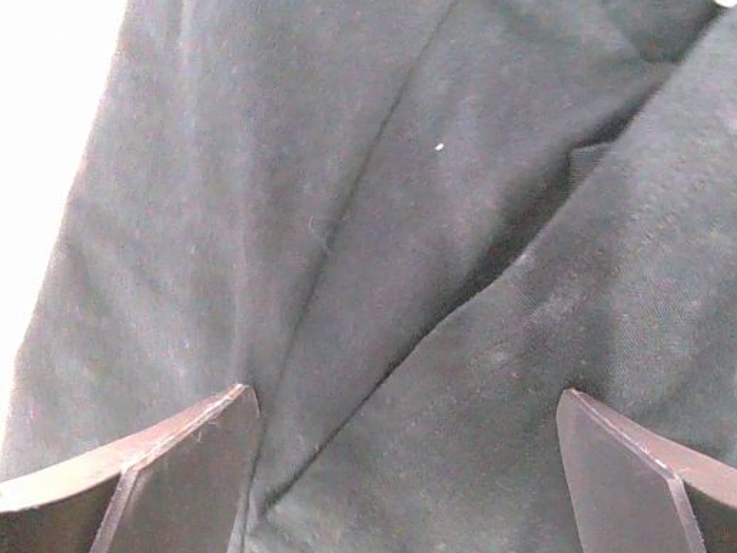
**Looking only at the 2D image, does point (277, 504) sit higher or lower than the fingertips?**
In the 2D image, point (277, 504) appears lower than the fingertips.

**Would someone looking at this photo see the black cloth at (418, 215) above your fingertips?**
Yes.

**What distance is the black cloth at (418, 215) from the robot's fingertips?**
It measures 5.0cm.

